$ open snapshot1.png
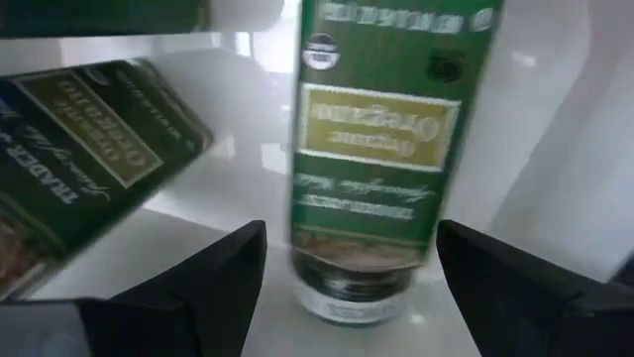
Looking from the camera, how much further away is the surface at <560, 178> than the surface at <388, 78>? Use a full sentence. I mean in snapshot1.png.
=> The extra depth of the surface at <560, 178> over the surface at <388, 78> is 1.7 inches.
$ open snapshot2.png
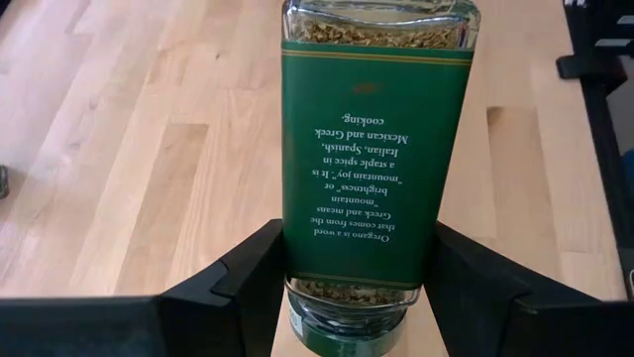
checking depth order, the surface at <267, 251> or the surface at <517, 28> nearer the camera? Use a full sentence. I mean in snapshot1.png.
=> Comparing the surface at <267, 251> and the surface at <517, 28>, the smaller distance from the camera belongs to the surface at <517, 28>.
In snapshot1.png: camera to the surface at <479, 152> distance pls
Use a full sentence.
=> The camera sees the surface at <479, 152> at a depth of 4.7 inches.
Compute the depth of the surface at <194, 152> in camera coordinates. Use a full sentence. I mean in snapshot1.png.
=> The scene depth at the surface at <194, 152> is 4.8 inches.
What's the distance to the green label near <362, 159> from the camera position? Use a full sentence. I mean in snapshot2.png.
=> The green label near <362, 159> is at a depth of 2.9 inches.
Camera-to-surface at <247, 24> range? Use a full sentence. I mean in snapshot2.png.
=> The surface at <247, 24> is at a depth of 15.4 inches.
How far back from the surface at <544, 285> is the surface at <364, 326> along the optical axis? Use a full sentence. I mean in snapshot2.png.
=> The extra depth of the surface at <364, 326> over the surface at <544, 285> is 1.1 inches.
